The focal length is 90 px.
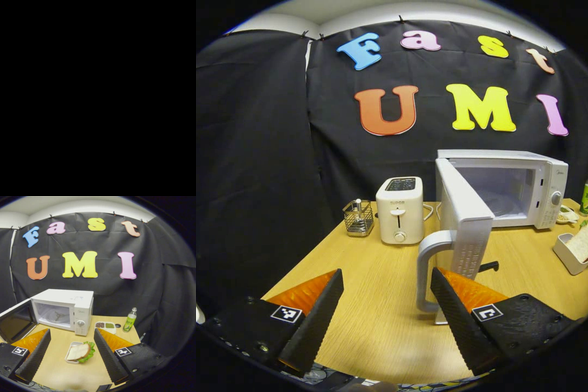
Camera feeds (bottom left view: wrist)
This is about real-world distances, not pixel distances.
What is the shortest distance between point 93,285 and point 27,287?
826 millimetres

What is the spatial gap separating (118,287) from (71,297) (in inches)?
19.31

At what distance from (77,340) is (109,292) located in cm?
58.0

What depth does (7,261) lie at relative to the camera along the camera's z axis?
1.821 feet

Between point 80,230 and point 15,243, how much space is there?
1.011 m

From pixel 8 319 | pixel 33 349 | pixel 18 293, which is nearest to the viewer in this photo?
pixel 33 349

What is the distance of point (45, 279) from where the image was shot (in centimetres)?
82.6

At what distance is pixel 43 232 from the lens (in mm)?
659

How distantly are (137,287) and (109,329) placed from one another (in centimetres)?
54.0

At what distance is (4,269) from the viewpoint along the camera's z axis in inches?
20.73

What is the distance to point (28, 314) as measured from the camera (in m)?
0.442

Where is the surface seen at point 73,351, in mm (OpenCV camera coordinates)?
(-93, 313, 322)

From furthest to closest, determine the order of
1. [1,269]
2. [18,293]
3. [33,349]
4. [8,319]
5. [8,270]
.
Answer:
[18,293]
[8,270]
[1,269]
[8,319]
[33,349]

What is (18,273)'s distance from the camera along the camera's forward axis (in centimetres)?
78.2

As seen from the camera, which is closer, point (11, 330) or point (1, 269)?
point (11, 330)

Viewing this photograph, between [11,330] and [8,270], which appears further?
[8,270]

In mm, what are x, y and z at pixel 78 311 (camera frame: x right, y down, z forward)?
(-98, 104, 438)

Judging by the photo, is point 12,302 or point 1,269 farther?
point 12,302

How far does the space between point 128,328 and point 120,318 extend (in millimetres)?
230

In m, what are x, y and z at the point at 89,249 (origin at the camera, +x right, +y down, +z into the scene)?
(-0.055, -0.517, 0.790)

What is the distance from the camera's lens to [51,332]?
0.480 metres

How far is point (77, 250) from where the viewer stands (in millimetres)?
789

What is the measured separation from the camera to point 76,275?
0.845 m
